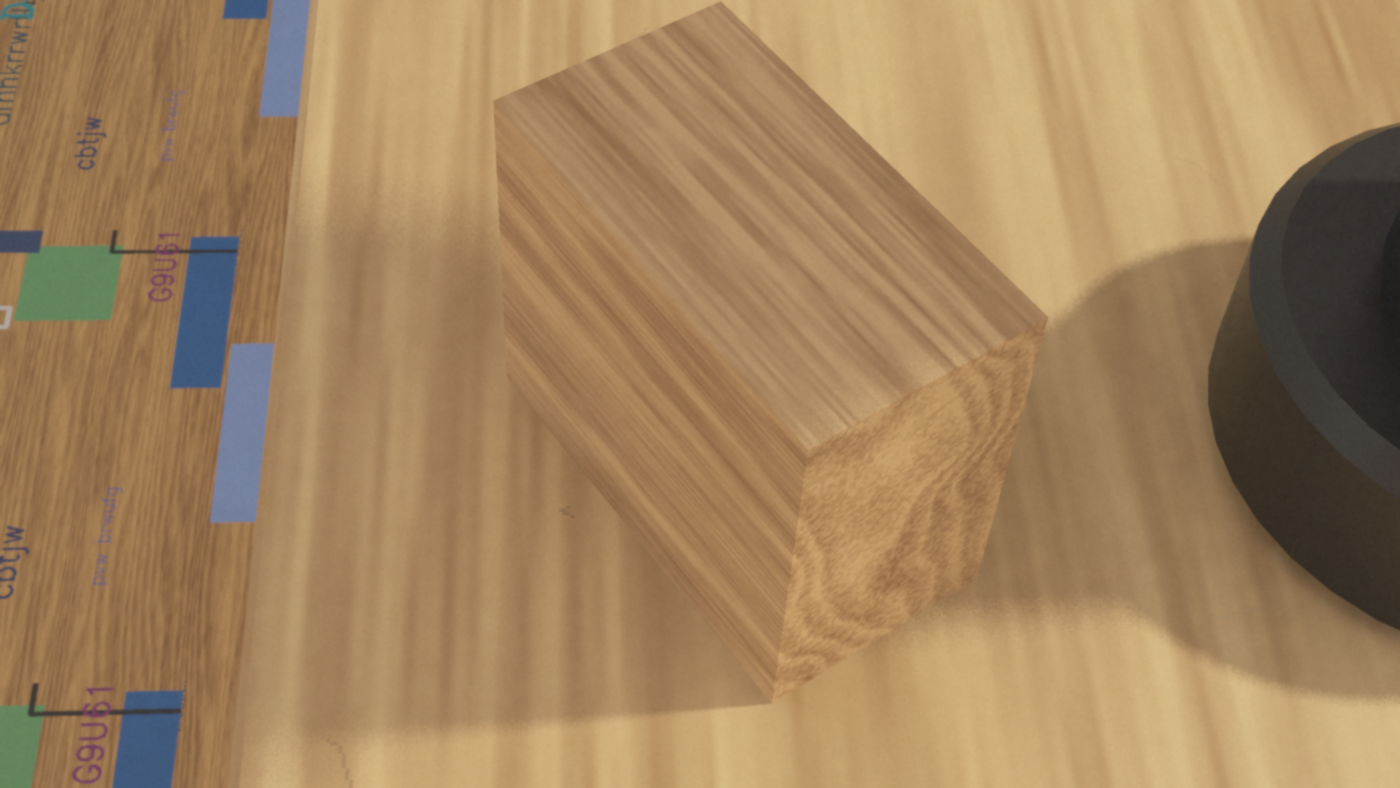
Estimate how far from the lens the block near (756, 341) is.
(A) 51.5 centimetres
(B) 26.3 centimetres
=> (B)
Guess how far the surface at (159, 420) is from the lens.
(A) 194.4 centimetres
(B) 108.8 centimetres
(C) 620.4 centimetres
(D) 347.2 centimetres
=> (B)
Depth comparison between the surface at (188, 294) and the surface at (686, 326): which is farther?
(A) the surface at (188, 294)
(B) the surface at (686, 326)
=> (A)
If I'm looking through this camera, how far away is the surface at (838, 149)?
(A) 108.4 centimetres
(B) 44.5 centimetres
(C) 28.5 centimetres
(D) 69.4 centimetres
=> (C)
